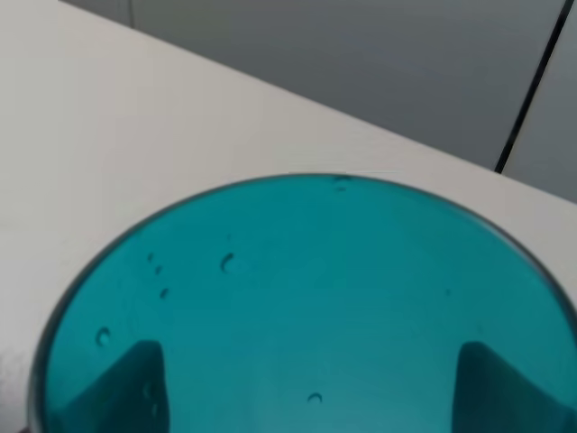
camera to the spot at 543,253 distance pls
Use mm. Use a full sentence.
The distance from the camera to the spot at 543,253 is 268 mm.

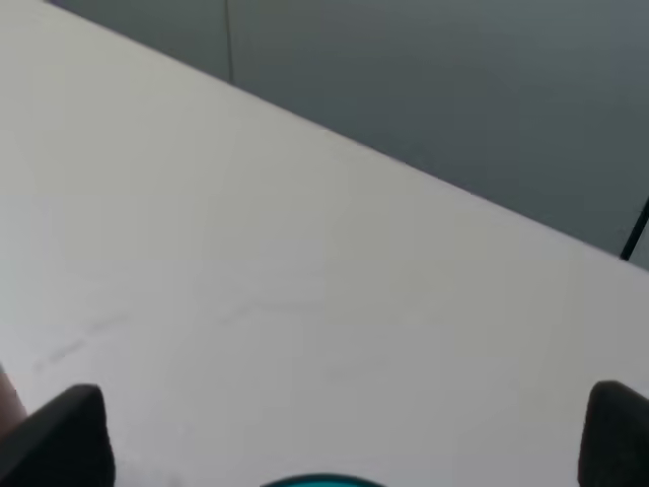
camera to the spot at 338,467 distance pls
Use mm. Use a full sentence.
The distance from the camera to the spot at 338,467 is 221 mm.

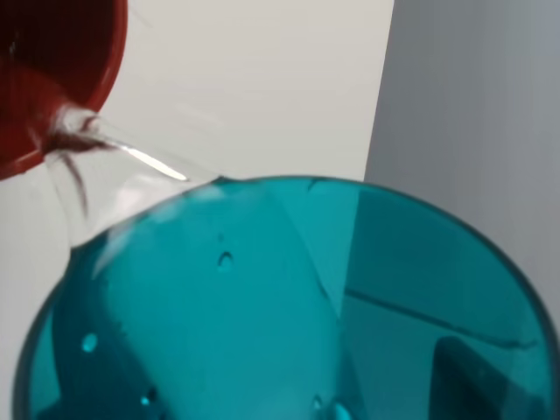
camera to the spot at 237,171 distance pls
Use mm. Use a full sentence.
The distance from the camera to the spot at 237,171 is 286 mm.

